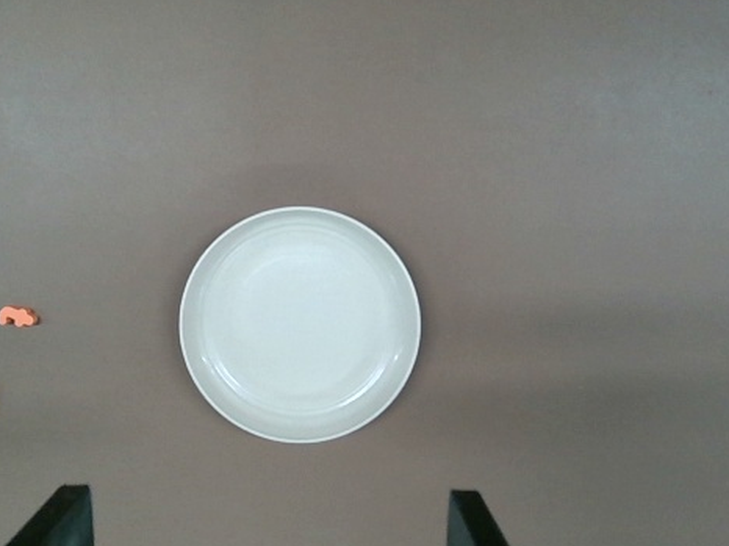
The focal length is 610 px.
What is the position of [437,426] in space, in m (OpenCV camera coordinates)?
(0.063, 0.135, 0.538)

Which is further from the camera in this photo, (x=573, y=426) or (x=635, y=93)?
(x=573, y=426)

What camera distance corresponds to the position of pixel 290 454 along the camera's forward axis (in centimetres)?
53.3

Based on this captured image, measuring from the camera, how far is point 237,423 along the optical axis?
0.504 metres

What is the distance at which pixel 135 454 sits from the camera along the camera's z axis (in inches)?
20.68

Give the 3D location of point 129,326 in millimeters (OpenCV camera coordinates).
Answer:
(-205, 46, 511)

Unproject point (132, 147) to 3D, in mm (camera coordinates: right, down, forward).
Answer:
(-194, -105, 492)

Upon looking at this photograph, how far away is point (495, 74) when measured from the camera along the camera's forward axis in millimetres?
503

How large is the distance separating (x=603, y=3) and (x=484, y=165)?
157mm

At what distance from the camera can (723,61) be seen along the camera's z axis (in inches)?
20.21

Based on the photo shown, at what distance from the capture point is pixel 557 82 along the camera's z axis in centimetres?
50.7

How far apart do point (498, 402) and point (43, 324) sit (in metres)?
0.404

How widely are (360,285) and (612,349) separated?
0.740 ft

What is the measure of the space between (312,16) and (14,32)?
0.245 m

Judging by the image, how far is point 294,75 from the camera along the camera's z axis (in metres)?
0.494

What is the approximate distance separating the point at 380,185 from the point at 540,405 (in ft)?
0.780

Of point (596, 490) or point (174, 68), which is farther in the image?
point (596, 490)

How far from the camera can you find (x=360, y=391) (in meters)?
0.520

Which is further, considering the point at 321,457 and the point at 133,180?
the point at 321,457

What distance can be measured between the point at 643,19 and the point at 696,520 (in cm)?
43.6

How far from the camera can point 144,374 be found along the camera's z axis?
51.7 centimetres
